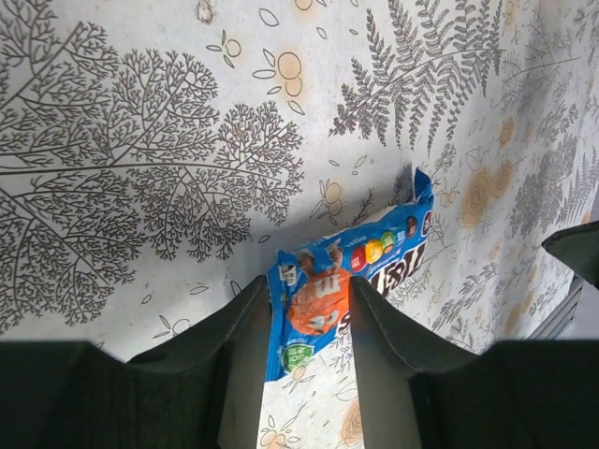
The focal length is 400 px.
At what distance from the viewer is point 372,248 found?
0.17 meters

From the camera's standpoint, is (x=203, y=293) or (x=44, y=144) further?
(x=203, y=293)

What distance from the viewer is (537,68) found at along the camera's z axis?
296 millimetres

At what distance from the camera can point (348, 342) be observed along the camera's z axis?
0.23 m

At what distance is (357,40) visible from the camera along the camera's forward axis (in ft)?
0.56

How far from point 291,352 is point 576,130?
0.40 m

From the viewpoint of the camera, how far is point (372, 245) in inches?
6.60

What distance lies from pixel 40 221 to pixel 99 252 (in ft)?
0.06

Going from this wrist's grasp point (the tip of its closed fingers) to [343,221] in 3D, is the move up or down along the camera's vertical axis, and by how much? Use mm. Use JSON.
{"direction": "up", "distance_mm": 22}

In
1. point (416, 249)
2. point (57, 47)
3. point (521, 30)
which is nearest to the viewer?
point (57, 47)

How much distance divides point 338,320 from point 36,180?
11.7 centimetres

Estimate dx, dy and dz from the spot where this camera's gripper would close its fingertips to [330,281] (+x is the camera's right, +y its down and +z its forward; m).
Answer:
(0.008, 0.002, 0.008)

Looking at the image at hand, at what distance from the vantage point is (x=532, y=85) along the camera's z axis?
298mm

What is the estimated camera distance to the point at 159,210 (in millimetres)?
133

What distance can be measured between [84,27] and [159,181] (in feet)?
0.15

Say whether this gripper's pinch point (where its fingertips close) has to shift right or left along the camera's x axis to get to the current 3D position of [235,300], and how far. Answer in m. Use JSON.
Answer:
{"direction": "left", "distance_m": 0.022}

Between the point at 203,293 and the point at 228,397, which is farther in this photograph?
the point at 203,293

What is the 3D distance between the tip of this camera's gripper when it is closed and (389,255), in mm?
48

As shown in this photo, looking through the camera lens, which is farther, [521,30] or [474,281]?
[474,281]

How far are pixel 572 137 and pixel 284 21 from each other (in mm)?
383

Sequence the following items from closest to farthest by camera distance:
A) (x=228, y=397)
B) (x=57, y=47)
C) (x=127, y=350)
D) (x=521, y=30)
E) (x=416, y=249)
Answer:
(x=228, y=397)
(x=57, y=47)
(x=127, y=350)
(x=416, y=249)
(x=521, y=30)

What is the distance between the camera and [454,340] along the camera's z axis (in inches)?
13.18

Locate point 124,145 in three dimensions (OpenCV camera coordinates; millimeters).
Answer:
(-51, -23, 120)

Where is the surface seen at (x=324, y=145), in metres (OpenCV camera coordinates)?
(0.011, -0.034, 0.173)

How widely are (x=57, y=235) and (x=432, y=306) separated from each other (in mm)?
247

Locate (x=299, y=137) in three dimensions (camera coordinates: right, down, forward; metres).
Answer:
(0.000, -0.035, 0.163)

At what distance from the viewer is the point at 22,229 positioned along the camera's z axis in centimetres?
11.0
